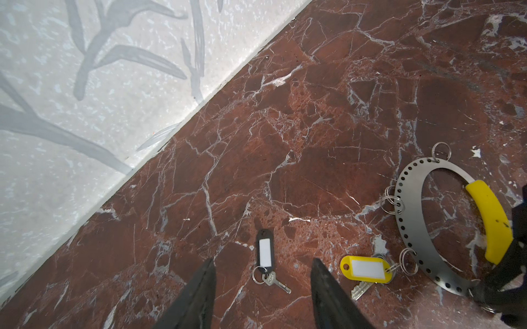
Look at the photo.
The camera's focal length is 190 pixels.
**Question:** If the gripper's fingertips are the origin and the axes are the camera's (x forward, y right, z up), what are the yellow segment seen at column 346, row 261's coordinates in millimetres?
**Answer:** (112, 95, -51)

